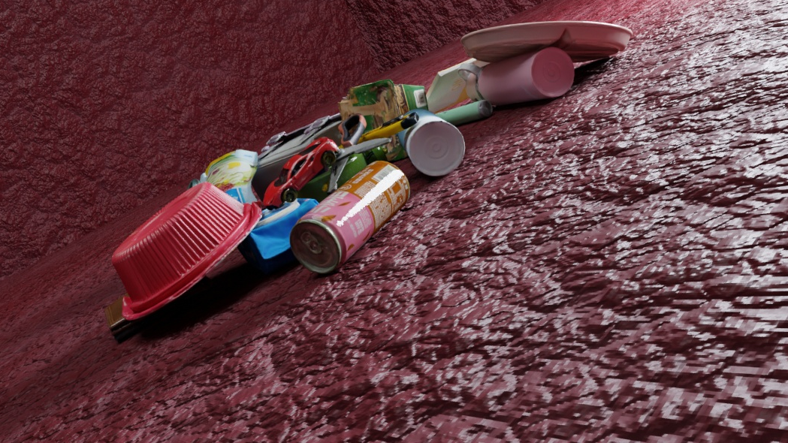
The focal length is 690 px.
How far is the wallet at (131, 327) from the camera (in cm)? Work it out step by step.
Edge pixels: (113, 337), (208, 277)
Real size across the line of sight: about 13.3 cm
Size in pixels = sqrt((208 - 113)^2 + (337 - 277)^2) = 112 px
Depth = focal length * real size / size in pixels = 690 * 13.3 / 112 = 81.9 cm
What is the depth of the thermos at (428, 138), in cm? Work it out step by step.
Edge pixels: (429, 111), (429, 176)
Real size across the line of sight: about 8.2 cm
Size in pixels = 176 - 111 = 65 px
Depth = focal length * real size / size in pixels = 690 * 8.2 / 65 = 87.0 cm
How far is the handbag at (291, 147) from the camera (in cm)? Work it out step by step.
Edge pixels: (251, 181), (341, 118)
Real size across the line of sight: about 18.2 cm
Size in pixels = sqrt((341 - 251)^2 + (181 - 118)^2) = 110 px
Depth = focal length * real size / size in pixels = 690 * 18.2 / 110 = 114.2 cm
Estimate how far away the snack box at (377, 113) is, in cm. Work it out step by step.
Edge pixels: (339, 107), (427, 107)
Real size across the line of sight: about 13.5 cm
Size in pixels = 427 - 339 = 88 px
Depth = focal length * real size / size in pixels = 690 * 13.5 / 88 = 105.9 cm
